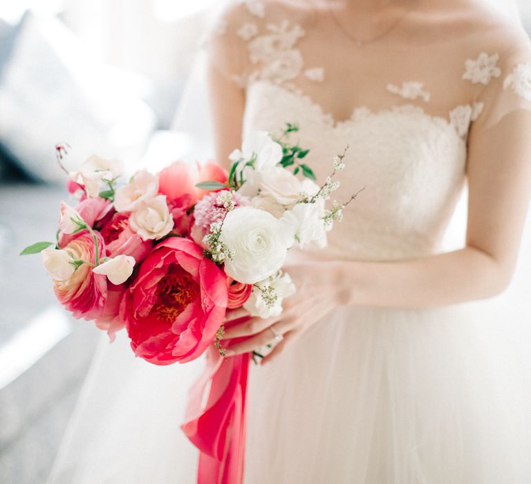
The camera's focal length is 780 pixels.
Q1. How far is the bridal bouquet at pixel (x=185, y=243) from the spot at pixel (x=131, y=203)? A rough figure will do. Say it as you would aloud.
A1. three inches

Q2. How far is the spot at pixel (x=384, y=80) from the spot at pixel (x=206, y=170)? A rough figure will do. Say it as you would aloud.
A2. thirteen inches

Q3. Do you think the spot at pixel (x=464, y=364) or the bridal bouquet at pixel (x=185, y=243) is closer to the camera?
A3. the bridal bouquet at pixel (x=185, y=243)

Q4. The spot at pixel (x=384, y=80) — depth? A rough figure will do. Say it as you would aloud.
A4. thirty-nine inches

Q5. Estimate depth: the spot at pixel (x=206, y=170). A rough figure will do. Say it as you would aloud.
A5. thirty-one inches

